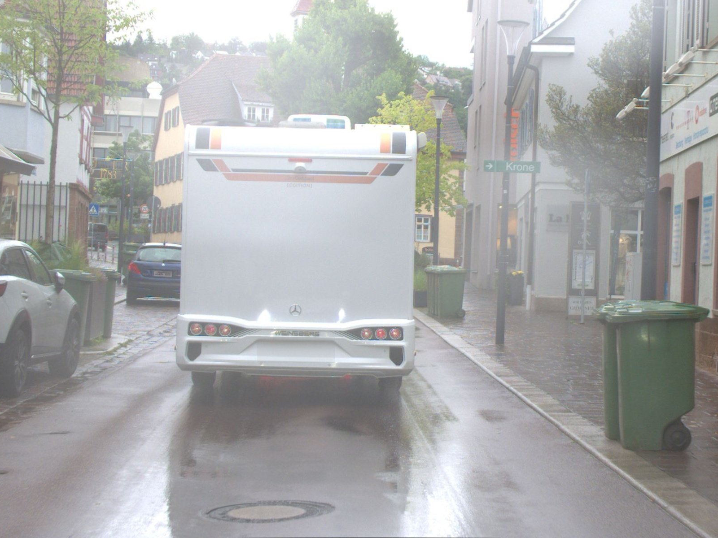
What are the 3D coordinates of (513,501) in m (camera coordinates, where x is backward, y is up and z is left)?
(-9.35, -1.41, -0.94)

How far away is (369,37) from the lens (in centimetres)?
5466

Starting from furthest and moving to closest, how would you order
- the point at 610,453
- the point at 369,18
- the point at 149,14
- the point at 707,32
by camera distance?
1. the point at 369,18
2. the point at 149,14
3. the point at 707,32
4. the point at 610,453

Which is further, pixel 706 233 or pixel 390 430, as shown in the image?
pixel 706 233

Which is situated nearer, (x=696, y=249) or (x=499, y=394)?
(x=499, y=394)

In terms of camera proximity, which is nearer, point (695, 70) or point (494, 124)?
point (695, 70)

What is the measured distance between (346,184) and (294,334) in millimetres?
1458

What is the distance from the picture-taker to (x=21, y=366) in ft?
47.5

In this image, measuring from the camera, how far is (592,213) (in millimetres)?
33619

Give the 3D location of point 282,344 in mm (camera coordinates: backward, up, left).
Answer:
(-14097, -684, 700)

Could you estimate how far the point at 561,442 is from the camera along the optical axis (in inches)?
483

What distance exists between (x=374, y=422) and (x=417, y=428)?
1.28 feet

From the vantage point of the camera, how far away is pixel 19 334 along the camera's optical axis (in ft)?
47.4

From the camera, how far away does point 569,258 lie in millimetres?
36708

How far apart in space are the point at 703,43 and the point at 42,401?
11.0 meters

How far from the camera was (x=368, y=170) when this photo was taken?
1419 cm

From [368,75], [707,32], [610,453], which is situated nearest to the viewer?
[610,453]

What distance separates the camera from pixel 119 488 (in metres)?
9.51

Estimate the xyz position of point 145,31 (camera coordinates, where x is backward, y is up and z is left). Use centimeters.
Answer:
(-2264, 348, 315)

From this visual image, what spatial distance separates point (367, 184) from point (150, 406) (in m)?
2.87

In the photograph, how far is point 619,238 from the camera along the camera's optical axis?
120 ft

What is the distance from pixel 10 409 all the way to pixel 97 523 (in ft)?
19.6

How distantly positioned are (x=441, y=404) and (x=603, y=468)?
3726mm
